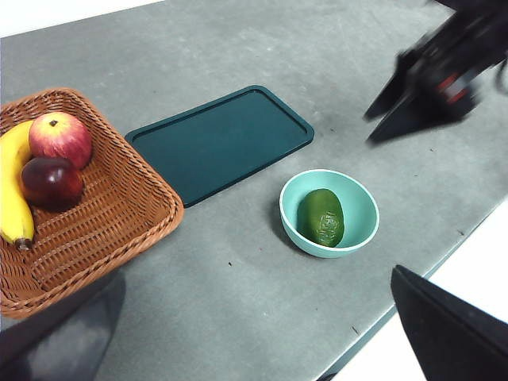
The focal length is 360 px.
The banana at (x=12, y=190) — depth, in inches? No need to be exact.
16 inches

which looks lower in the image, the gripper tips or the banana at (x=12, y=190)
The gripper tips

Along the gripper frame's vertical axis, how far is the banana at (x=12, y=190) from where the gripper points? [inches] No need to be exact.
3 inches down

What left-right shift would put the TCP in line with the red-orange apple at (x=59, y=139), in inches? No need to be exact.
9 inches to the left

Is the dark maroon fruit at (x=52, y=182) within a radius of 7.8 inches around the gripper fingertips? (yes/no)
No

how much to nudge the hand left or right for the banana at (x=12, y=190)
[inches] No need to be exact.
11 inches to the left

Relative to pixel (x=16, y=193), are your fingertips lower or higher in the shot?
Lower

